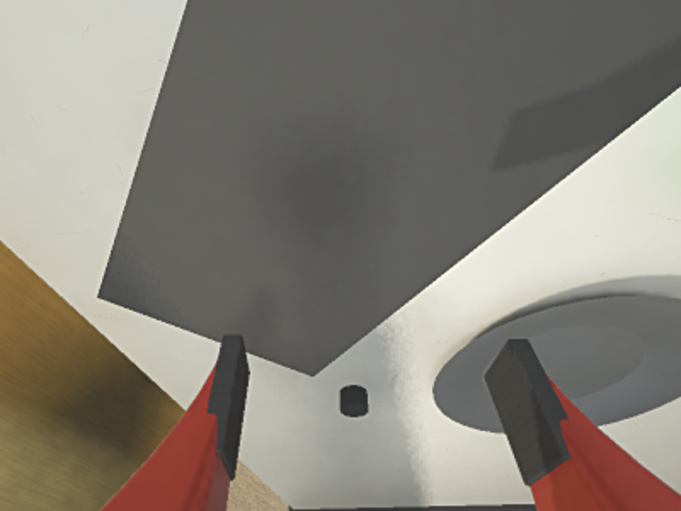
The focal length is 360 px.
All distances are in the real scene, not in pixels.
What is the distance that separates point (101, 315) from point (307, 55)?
1.146ft

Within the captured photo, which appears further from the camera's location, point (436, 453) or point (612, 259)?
point (436, 453)

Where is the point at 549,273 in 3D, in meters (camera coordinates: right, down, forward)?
(0.171, 0.017, 0.319)

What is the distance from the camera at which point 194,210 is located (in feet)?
0.484

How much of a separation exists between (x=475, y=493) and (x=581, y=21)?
0.822 metres

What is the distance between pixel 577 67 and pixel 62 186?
30.3 centimetres

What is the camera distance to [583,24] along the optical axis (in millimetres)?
114

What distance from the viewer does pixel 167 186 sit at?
140 millimetres

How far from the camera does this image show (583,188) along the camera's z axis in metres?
0.267

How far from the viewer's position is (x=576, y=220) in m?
0.285

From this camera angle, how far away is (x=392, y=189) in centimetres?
14.6

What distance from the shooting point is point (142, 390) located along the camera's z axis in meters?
0.678

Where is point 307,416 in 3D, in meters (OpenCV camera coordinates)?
(-0.050, 0.228, 0.490)

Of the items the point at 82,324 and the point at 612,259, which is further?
the point at 82,324

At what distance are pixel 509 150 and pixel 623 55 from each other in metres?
0.037

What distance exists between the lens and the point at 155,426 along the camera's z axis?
696mm

